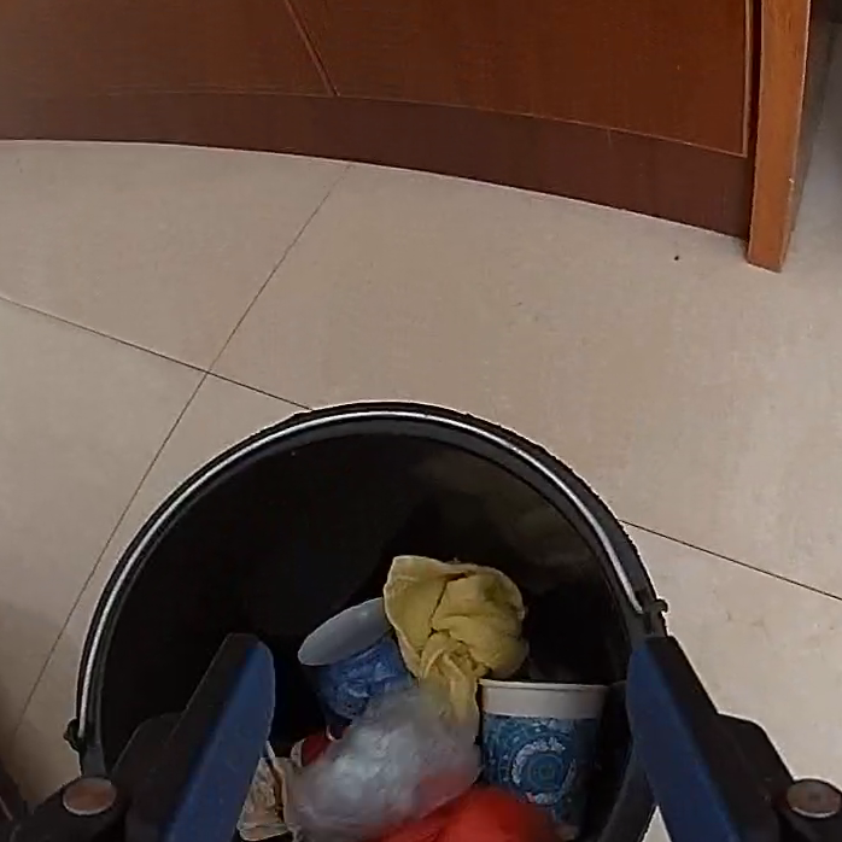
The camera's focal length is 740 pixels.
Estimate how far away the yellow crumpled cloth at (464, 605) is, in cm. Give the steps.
True size ≈ 7.1 cm
Edges: (405, 664), (500, 571)
Apparent size = √((500 - 405)² + (664 - 571)²) = 133 px
Depth = focal length · true size / apparent size = 740 · 7.1 / 133 = 39.5 cm
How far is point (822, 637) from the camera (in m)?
0.441
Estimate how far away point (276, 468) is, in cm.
32.5
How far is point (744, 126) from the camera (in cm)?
45.8
